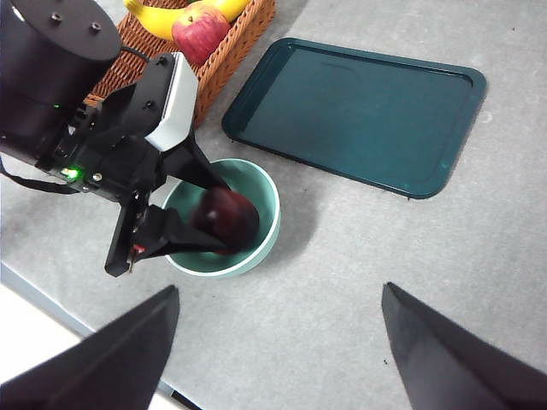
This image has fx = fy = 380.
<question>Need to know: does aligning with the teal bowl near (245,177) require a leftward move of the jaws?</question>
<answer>Yes.</answer>
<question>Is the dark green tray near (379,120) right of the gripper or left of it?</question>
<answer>Right.</answer>
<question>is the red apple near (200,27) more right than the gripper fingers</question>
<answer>No.</answer>
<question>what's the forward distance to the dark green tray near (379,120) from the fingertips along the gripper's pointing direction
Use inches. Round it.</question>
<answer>Approx. 13 in.</answer>
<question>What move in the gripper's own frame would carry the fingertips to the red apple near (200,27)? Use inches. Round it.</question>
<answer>4 in left, 4 in up, 16 in forward.</answer>
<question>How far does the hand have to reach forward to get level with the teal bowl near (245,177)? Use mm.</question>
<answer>Approx. 247 mm.</answer>
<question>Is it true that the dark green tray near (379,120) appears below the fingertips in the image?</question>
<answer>No.</answer>
